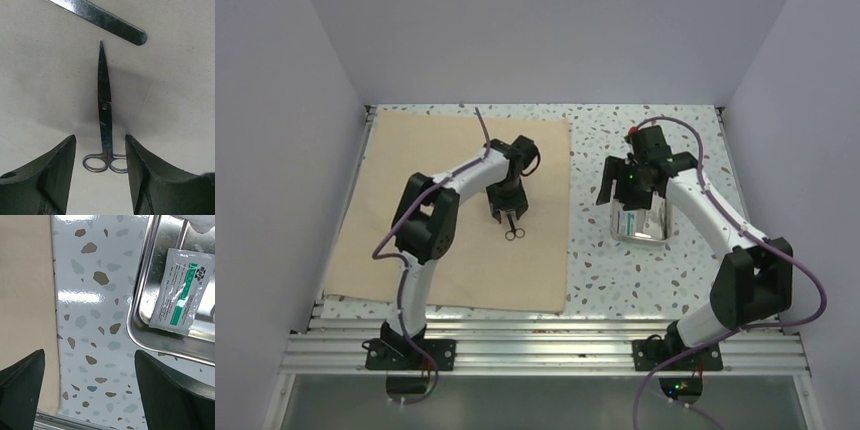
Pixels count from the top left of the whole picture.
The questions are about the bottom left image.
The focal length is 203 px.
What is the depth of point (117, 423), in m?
0.357
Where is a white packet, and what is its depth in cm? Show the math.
Pixel: (182, 289)
Opposite edges: (172, 332), (194, 252)
Size in the image = sqrt((194 - 172)^2 + (332 - 252)^2) = 83 px
True size: about 9.2 cm
Depth = focal length * true size / size in the image = 203 * 9.2 / 83 = 22.5 cm
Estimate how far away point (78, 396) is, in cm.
35.8
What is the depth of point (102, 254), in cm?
24.2
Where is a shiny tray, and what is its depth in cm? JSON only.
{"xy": [141, 324], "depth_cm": 25.7}
